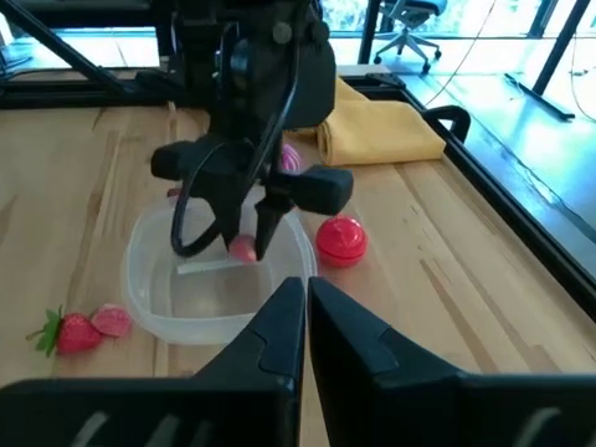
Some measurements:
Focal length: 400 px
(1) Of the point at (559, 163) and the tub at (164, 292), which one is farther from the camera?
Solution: the point at (559, 163)
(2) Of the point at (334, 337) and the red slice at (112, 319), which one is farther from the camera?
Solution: the red slice at (112, 319)
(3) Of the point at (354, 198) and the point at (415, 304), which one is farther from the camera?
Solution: the point at (354, 198)
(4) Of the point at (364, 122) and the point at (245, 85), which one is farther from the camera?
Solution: the point at (364, 122)
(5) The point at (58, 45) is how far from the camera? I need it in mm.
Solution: 596 millimeters
